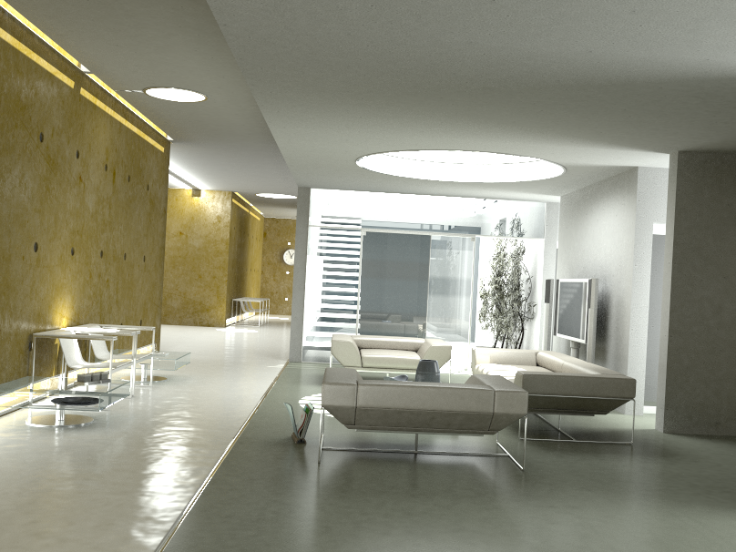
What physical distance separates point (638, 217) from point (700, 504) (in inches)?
168

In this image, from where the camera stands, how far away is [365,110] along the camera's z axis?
6664 mm

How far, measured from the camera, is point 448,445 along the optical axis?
21.4ft

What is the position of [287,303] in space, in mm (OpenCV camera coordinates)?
(-2737, 947, 27582)

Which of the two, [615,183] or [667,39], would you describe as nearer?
[667,39]

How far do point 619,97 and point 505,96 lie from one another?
813 millimetres

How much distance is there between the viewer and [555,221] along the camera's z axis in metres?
12.7

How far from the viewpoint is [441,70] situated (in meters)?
5.28

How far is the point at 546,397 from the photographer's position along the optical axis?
6971 mm

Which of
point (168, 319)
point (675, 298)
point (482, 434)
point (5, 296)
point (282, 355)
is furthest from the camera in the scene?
point (168, 319)

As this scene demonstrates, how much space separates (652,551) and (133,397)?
567cm

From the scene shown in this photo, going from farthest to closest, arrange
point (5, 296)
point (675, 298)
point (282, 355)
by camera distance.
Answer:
1. point (282, 355)
2. point (675, 298)
3. point (5, 296)

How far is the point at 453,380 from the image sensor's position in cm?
1108

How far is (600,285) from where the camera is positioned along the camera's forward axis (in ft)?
31.9

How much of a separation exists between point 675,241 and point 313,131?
3614 millimetres

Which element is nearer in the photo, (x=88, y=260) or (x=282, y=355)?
(x=88, y=260)

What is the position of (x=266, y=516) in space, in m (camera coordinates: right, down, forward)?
(-0.55, 1.30, 4.37)

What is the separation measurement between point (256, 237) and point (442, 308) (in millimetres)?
13871

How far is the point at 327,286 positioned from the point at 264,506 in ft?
26.5

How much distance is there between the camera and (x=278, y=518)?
4342 millimetres

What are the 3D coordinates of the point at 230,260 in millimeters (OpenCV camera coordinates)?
(-3378, -390, 19931)

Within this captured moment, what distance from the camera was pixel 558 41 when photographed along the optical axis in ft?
14.8
